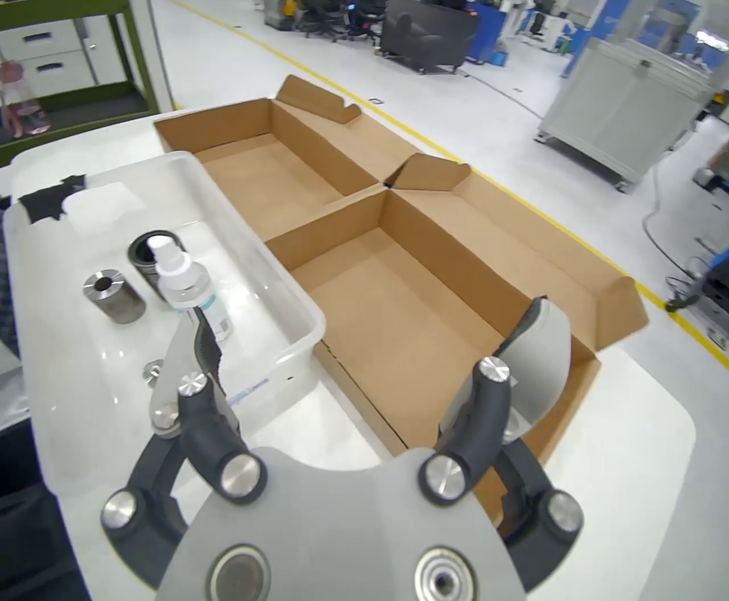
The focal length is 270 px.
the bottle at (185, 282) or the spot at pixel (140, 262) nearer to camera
the bottle at (185, 282)

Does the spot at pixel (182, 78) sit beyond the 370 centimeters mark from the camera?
no

